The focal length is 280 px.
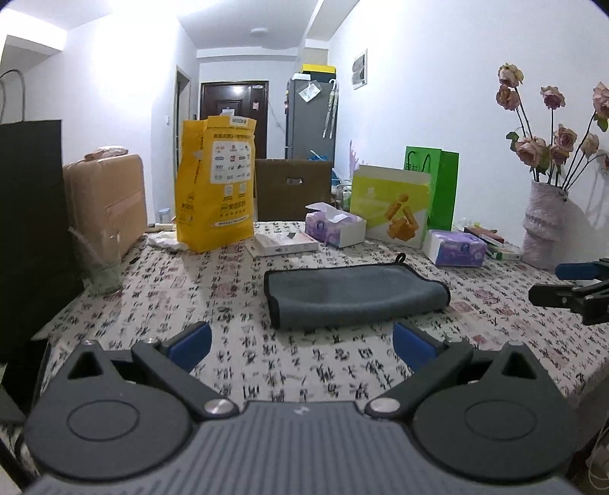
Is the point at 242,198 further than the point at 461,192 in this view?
No

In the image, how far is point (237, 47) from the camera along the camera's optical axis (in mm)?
3703

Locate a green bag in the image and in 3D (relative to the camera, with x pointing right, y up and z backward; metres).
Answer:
[438,187], at (0.373, 0.185, -0.706)

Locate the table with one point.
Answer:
[152, 289]

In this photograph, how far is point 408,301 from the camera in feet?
1.349

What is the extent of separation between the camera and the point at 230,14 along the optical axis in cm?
248.5

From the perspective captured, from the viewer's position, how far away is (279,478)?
0.124 ft

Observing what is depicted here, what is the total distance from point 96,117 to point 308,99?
240.3 centimetres

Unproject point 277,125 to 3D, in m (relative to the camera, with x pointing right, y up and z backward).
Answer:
(-0.435, 2.226, -4.546)

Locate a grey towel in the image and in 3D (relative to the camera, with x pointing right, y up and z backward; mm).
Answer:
(354, 295), at (82, -66, -444)

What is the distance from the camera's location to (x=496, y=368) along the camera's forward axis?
0.215 ft

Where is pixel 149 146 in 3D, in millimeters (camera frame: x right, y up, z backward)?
(-1543, 1080, -2415)

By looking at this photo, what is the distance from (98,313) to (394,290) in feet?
1.620

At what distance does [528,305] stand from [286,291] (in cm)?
48.0

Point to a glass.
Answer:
(101,263)

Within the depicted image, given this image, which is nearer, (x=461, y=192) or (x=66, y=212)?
(x=66, y=212)

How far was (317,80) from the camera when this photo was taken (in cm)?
291.7

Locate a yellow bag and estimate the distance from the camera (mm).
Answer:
(215,190), 588 mm

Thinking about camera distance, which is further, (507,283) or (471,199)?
(471,199)

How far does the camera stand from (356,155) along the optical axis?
8.128ft

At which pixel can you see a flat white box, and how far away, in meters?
(286, 244), 0.639 meters

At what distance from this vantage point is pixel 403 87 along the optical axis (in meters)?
1.493

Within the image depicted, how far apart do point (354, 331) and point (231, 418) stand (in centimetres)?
34.6
